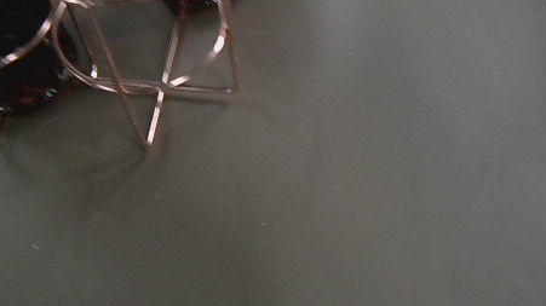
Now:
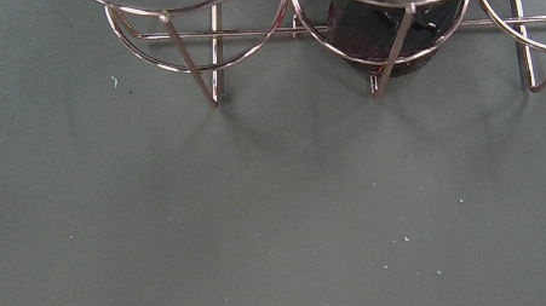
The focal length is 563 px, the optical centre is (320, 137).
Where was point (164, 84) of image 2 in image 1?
out of view
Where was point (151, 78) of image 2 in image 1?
out of view
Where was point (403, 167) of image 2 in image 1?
out of view
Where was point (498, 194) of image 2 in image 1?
[76, 245]
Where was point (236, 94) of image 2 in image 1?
out of view
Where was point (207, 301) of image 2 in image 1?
out of view
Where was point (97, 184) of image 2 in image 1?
out of view
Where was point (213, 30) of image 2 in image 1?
out of view
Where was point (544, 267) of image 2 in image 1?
out of view
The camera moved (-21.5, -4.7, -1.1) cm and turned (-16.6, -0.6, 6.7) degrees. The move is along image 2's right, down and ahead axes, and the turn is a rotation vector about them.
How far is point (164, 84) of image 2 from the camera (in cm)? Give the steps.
Match in image 1: out of view, so can't triangulate
Estimated depth ≈ 31.8 cm
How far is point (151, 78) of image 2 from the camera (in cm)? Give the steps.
Match in image 1: out of view, so can't triangulate
Estimated depth ≈ 31.9 cm
